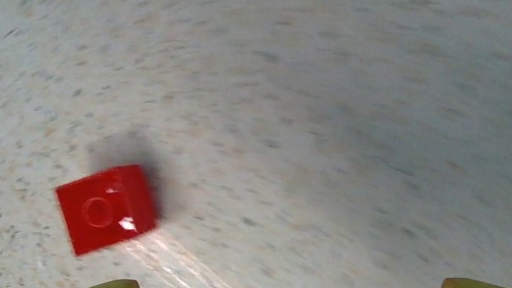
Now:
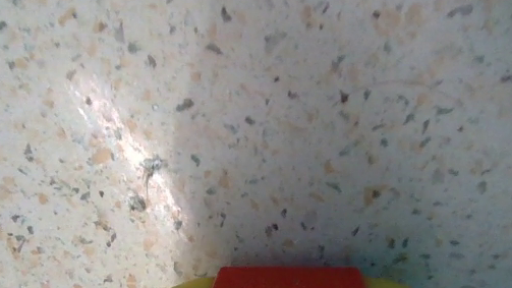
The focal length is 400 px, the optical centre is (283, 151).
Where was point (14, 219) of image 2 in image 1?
[18, 180]
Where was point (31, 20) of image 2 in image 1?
[6, 83]
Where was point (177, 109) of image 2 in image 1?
[74, 95]
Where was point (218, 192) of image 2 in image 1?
[102, 126]
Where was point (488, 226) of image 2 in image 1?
[223, 90]
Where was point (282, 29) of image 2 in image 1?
[104, 43]
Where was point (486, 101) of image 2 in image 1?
[195, 35]
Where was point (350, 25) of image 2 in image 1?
[130, 30]
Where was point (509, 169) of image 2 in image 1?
[219, 60]
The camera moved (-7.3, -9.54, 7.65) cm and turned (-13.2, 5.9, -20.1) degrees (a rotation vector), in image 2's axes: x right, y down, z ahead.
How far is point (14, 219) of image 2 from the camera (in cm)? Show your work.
Same point in image 1: (18, 180)
Lens distortion: small
With the camera's turn undone = (18, 180) rotated by (13.2, -5.9, 20.1) degrees = (-33, -25)
Shift in y = -25 - 219 = -244 px
Pixels from centre = -25 - 151 = -176 px
Depth = (focal length * move down - pixels from centre * move ahead) / shift = (400 * (-9.54) - (-176) * 7.65) / (-244) = (-3816 - (-1346.4)) / (-244) = -2469.6 / (-244) = 10.1 cm
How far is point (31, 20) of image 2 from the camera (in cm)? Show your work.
Same point in image 1: (6, 83)
Lens distortion: small
With the camera's turn undone = (6, 83) rotated by (13.2, -5.9, 20.1) degrees = (-26, -147)
Shift in y = -147 - 20 = -167 px
Pixels from centre = -147 - 151 = -298 px
Depth = (focal length * move down - pixels from centre * move ahead) / shift = (400 * (-9.54) - (-298) * 7.65) / (-167) = (-3816 - (-2279.7)) / (-167) = -1536.3 / (-167) = 9.2 cm
